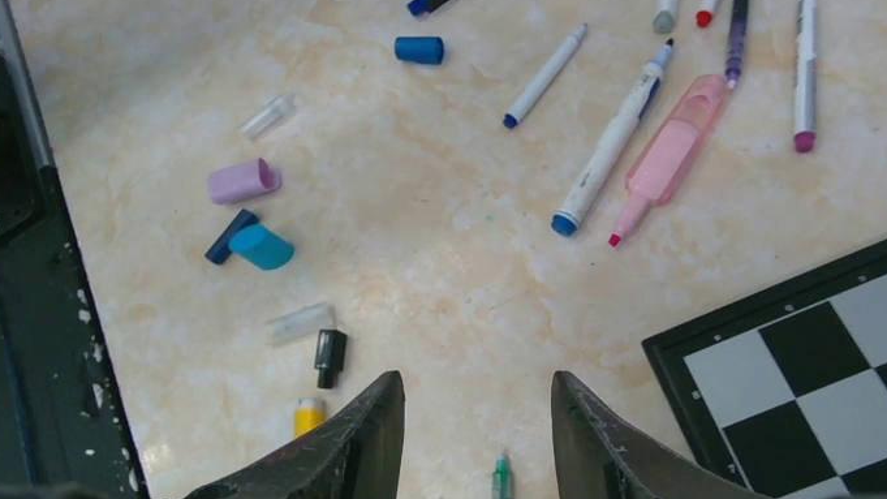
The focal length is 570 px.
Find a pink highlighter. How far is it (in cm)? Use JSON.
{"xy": [667, 156], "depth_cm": 30.8}
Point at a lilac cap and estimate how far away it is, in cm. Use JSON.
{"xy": [250, 179], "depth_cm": 36.3}
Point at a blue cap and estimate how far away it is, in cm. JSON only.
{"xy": [414, 48], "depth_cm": 37.1}
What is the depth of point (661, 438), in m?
0.28
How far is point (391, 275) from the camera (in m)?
0.34
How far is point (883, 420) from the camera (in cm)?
23.9
